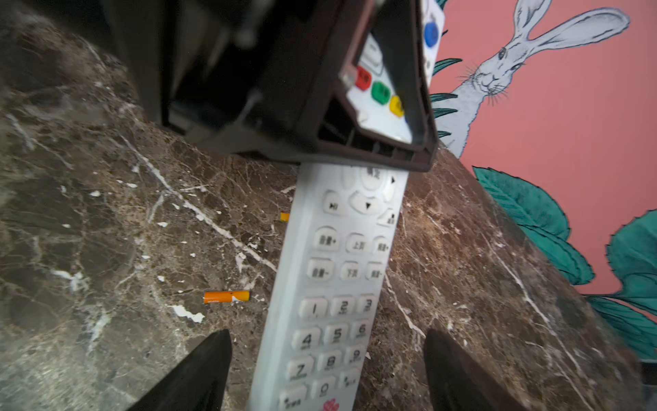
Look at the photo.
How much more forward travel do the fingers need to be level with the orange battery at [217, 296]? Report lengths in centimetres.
11.3 cm
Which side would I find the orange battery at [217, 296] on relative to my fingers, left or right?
left
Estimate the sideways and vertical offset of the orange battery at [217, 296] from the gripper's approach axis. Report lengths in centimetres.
10.7 cm left, 8.8 cm down
